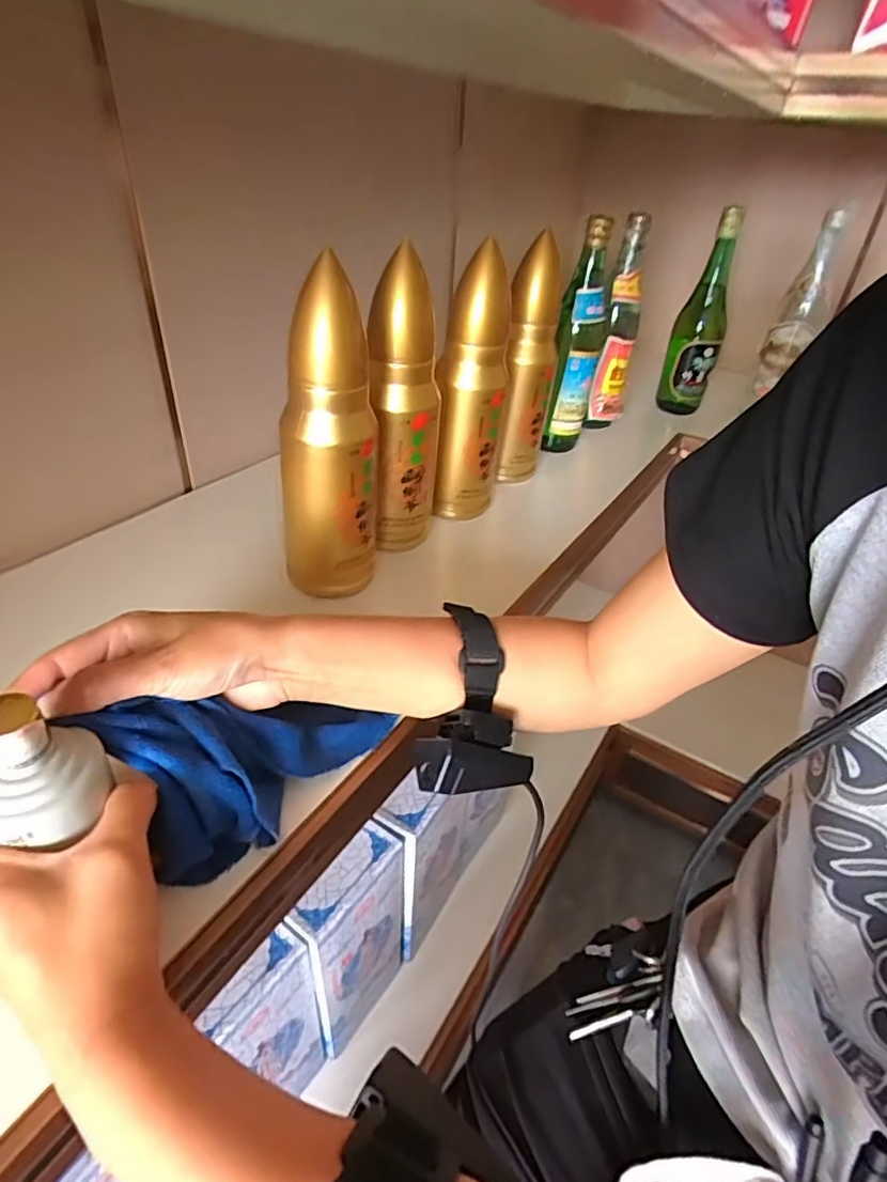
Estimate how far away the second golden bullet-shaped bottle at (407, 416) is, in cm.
52.1
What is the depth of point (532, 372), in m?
0.623
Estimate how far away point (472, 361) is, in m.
0.538
